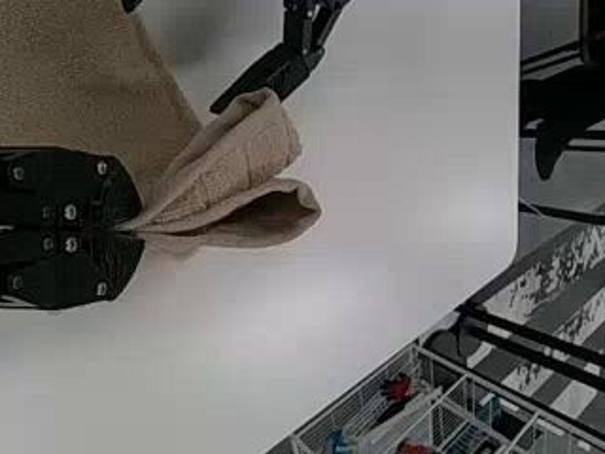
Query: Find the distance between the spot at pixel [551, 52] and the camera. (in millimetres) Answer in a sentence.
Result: In this image, the depth of the spot at pixel [551, 52] is roughly 1705 mm.
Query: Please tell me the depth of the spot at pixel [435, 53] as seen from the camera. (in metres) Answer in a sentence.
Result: In this image, the depth of the spot at pixel [435, 53] is roughly 0.532 m.
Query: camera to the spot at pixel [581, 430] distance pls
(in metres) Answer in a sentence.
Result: The spot at pixel [581, 430] has a depth from the camera of 1.509 m.
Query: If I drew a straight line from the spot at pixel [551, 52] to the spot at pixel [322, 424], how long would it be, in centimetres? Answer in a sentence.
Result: The real-world distance between the spot at pixel [551, 52] and the spot at pixel [322, 424] is approximately 178.3 cm.
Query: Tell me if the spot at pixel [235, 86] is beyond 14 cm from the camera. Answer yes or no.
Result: yes
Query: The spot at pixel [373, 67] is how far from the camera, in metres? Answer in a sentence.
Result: The camera is separated from the spot at pixel [373, 67] by 0.470 m.
